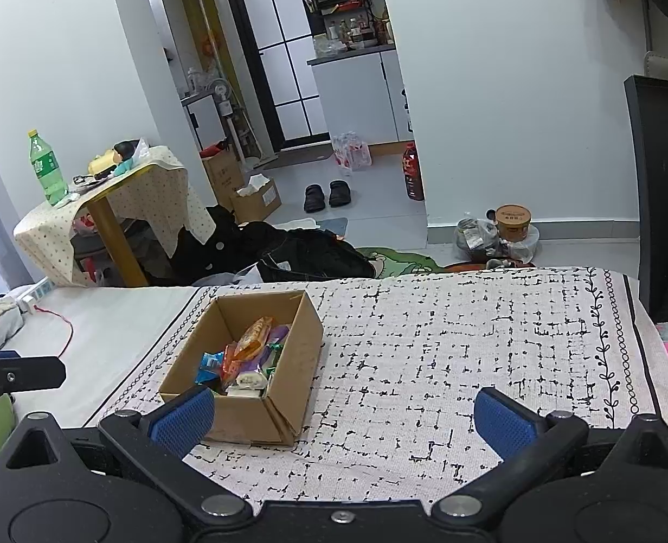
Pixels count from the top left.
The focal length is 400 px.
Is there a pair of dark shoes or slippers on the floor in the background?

Yes, a dark pair is sitting on the floor.

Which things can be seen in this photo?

There are cardboard boxes, packaged items, a patterned cloth, a plastic bottle, a small table, dark footwear and parts of a gripper.

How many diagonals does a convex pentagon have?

Five diagonals

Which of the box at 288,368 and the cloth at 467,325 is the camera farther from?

the cloth

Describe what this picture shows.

A black gripper with blue pads reaches toward a patterned white cloth where an open box holds colourful packets, with a cluttered room behind it.

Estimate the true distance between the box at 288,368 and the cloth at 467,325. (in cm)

25.6 cm

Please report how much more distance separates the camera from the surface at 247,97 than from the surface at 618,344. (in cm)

281.8 cm

